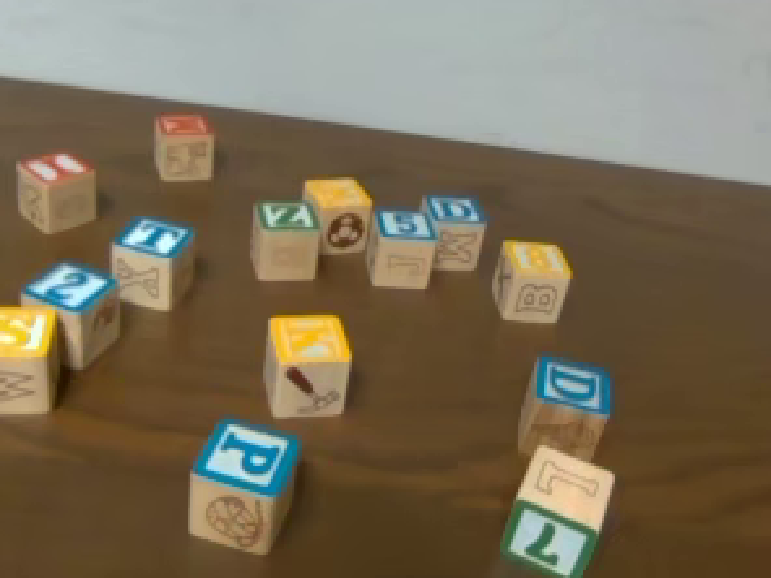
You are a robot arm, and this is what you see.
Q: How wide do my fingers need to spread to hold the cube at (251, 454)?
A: 3.2 cm.
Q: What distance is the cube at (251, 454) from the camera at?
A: 28.7 cm.
